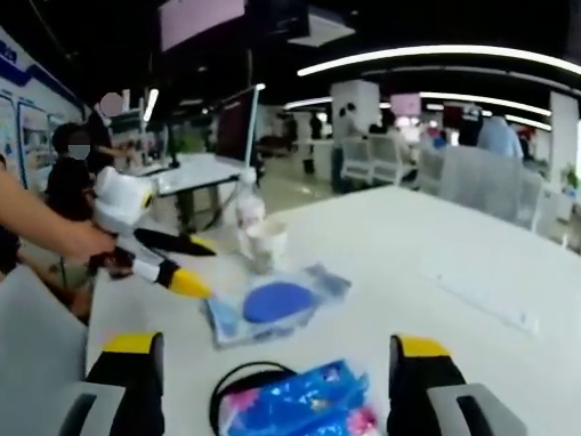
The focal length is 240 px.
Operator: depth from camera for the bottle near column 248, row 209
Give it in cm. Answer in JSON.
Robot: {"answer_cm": 45.7}
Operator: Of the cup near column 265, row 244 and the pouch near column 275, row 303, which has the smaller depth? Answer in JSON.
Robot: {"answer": "pouch"}
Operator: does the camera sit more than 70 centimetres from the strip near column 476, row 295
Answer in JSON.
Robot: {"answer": false}
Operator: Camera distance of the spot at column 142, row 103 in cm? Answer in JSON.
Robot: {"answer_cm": 361.6}
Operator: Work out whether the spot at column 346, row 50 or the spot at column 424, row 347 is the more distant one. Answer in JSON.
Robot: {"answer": "spot at column 346, row 50"}
